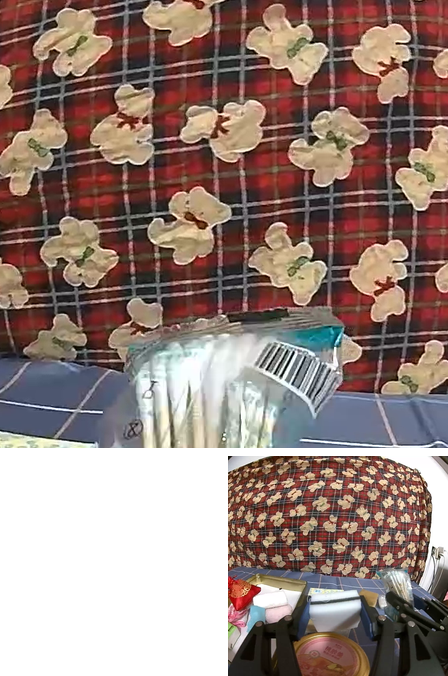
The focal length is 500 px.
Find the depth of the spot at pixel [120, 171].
45.5 centimeters.
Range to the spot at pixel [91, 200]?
45.8 centimeters.
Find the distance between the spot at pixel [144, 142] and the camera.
45.1 centimeters.
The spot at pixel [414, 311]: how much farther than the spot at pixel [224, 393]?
35.2 centimeters.
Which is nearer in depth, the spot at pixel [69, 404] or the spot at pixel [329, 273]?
The spot at pixel [69, 404].
